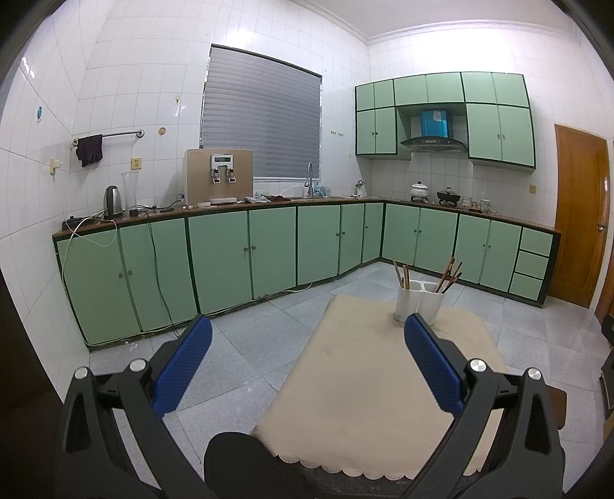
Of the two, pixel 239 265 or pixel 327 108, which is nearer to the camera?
pixel 239 265

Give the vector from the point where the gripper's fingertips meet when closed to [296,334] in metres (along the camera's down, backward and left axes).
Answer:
(0.496, -1.317, 0.077)

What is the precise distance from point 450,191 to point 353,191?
131.1cm

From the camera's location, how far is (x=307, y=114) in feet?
7.70

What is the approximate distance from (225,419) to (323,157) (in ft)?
8.81

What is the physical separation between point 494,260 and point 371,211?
148.8 centimetres

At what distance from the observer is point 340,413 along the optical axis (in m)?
0.38

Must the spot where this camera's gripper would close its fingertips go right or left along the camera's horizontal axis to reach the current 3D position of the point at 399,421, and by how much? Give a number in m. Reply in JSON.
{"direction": "right", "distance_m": 0.178}

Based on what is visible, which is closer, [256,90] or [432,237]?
[256,90]

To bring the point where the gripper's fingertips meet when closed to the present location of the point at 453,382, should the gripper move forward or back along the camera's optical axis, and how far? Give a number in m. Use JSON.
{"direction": "back", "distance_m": 0.064}

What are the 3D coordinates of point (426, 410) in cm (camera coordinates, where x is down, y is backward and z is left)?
(32.8, -36.1, -24.2)

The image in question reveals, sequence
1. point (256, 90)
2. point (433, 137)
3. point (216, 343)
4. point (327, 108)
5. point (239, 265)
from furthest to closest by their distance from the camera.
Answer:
point (327, 108) → point (433, 137) → point (256, 90) → point (239, 265) → point (216, 343)

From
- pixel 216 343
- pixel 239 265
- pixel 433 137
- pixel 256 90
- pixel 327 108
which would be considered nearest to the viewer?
pixel 216 343

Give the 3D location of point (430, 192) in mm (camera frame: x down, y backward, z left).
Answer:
(-775, -2744, -1595)

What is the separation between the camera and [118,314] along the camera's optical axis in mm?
1061

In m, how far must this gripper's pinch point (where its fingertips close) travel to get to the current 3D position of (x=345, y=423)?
0.38

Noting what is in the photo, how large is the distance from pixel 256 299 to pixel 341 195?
5.979 feet

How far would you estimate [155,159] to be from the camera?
4.778ft

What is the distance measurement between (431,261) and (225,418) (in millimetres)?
2466

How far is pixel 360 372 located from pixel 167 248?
4.131 ft

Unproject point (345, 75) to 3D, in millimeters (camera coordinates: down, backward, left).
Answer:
(-2452, -2574, -509)

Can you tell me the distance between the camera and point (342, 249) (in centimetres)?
231.5

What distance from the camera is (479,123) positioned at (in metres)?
1.71

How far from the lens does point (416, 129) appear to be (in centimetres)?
264.4

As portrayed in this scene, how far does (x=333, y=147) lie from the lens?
2.73 meters

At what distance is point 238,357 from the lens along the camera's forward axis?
120.4 cm

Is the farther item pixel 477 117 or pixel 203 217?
pixel 477 117
